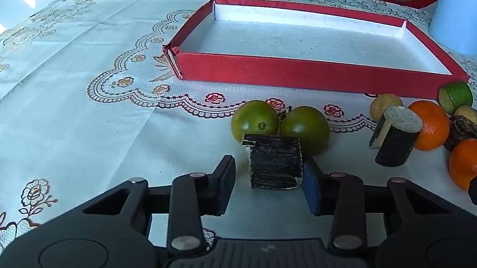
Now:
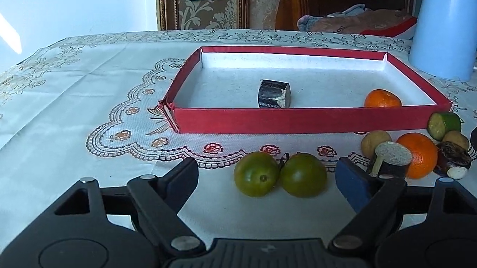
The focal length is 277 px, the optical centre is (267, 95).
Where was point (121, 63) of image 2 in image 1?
[133, 14]
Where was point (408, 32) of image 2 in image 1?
[431, 6]
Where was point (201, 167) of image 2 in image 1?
[200, 117]
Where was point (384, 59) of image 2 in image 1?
[403, 26]
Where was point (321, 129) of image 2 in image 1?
[330, 87]
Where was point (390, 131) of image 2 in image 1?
[402, 97]
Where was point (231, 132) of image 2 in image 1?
[235, 82]
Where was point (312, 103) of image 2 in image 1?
[324, 60]
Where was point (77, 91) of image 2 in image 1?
[86, 40]
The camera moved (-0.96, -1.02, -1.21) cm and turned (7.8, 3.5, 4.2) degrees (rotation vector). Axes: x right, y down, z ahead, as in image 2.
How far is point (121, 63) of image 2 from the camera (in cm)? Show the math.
Same point in image 1: (133, 14)
Lens distortion: too large to triangulate
Depth by eye ~ 44.7 cm
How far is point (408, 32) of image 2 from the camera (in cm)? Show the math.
Same point in image 1: (431, 6)
Lens distortion: too large to triangulate
Depth by eye ~ 155.3 cm
